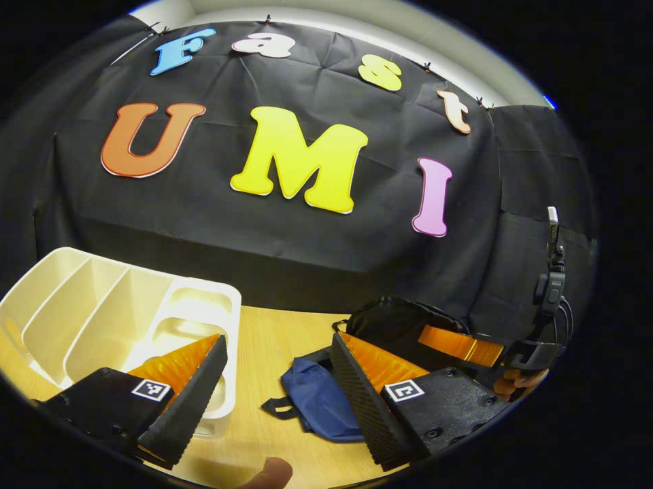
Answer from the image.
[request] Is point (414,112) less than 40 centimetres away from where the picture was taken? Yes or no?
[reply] no
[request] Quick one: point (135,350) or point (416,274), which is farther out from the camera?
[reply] point (416,274)
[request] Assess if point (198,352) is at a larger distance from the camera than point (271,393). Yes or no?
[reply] no
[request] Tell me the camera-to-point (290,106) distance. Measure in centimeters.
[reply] roughly 51.7 centimetres
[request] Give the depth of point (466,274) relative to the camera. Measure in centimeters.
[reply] roughly 70.0 centimetres
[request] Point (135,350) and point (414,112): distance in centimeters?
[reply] roughly 111.3 centimetres
